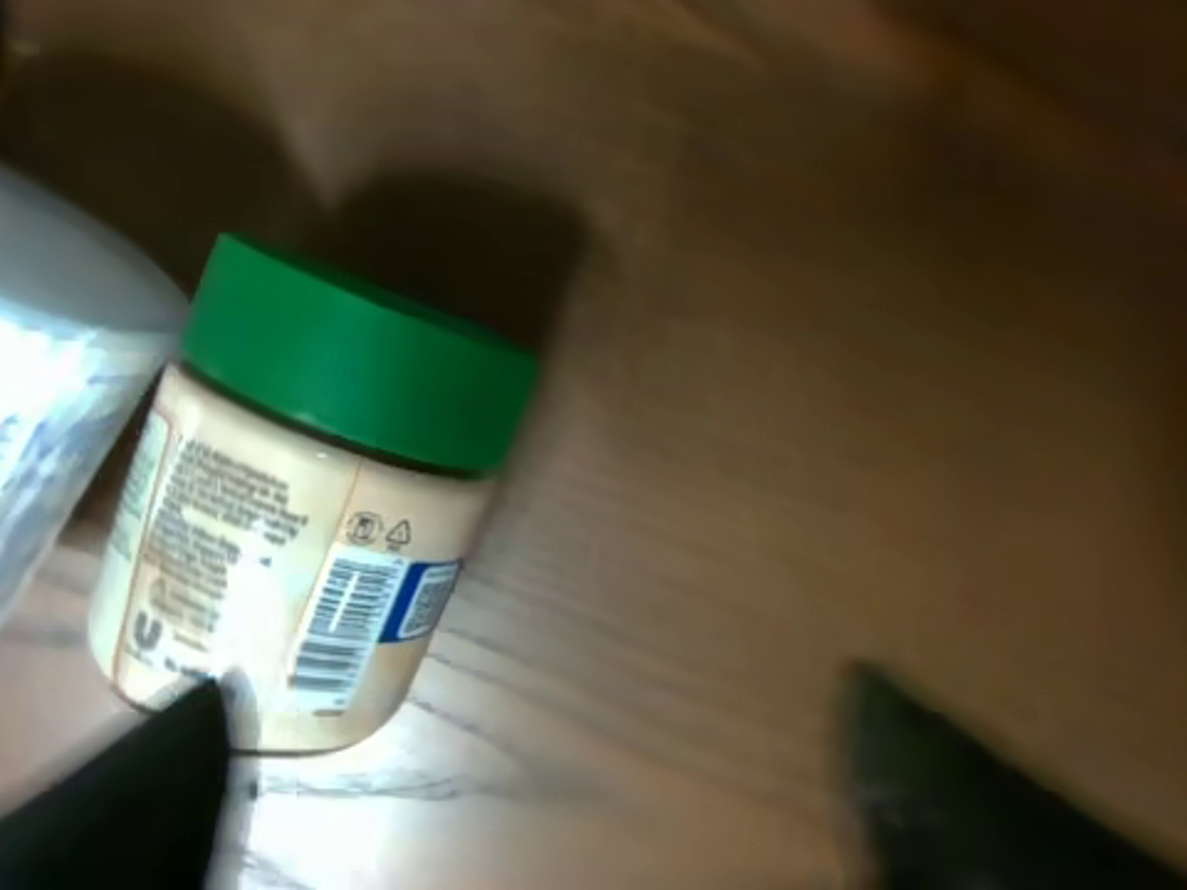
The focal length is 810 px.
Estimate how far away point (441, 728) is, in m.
0.209
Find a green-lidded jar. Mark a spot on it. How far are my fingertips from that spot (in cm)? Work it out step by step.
Where the fingertips would meet: at (524, 736), depth ~ 9.5 cm
Green-lidded jar: at (325, 535), depth ~ 13.4 cm
Ahead = object depth - fingertip depth = 13.4 - 9.5 = 3.9 cm
Right of the fingertips ~ -3.4 cm
Down from the fingertips ~ -1.9 cm
Total distance = sqrt(ahead**2 + right**2 + down**2) = sqrt(3.9**2 + (-3.4)**2 + (-1.9)**2) = 5.5 cm
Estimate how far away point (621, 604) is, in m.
0.203
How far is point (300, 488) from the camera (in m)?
0.132
